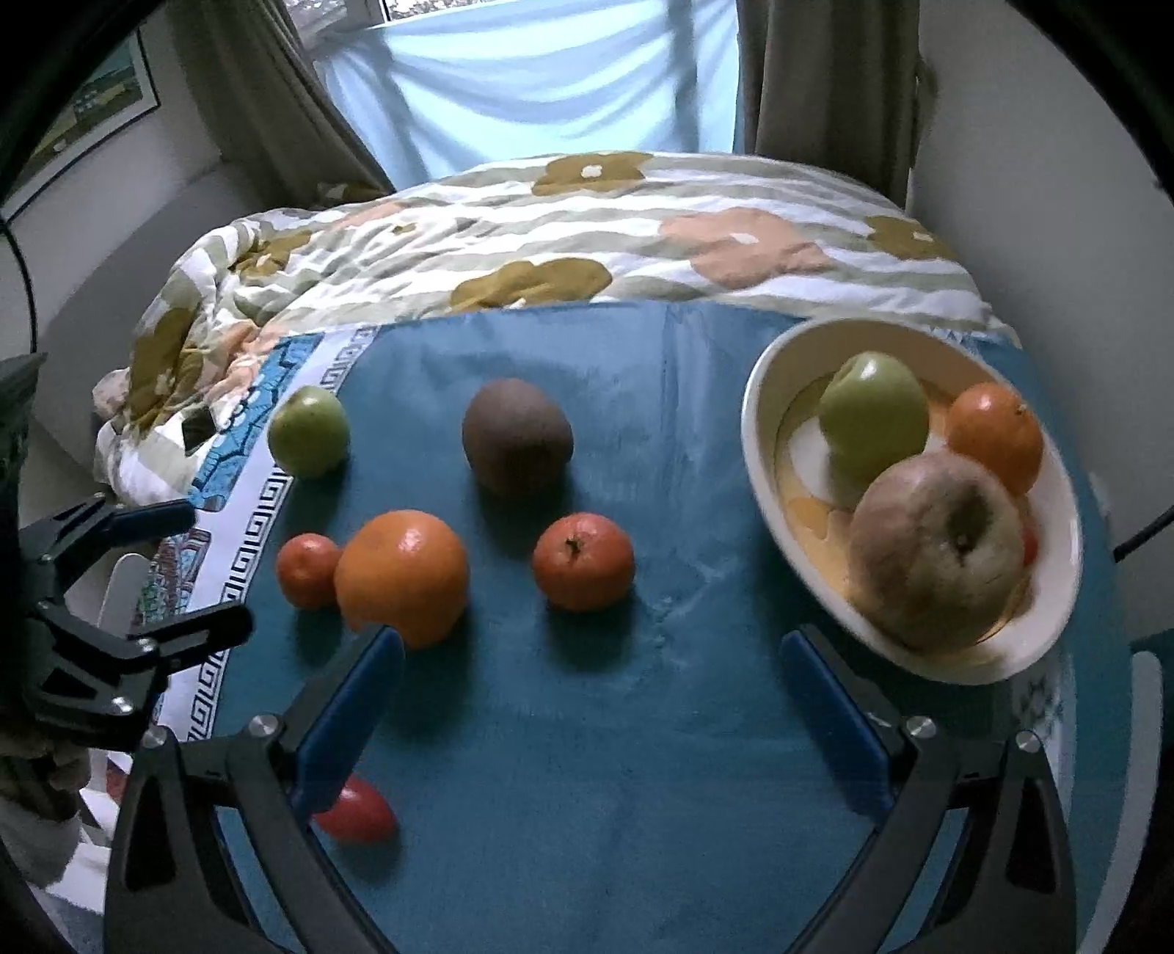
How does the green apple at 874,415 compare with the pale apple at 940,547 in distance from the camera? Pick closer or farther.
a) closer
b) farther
b)
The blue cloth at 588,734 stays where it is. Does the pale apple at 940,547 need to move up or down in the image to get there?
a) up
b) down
b)
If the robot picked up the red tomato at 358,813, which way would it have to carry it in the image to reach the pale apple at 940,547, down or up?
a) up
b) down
a)
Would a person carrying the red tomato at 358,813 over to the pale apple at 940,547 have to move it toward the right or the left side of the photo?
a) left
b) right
b)
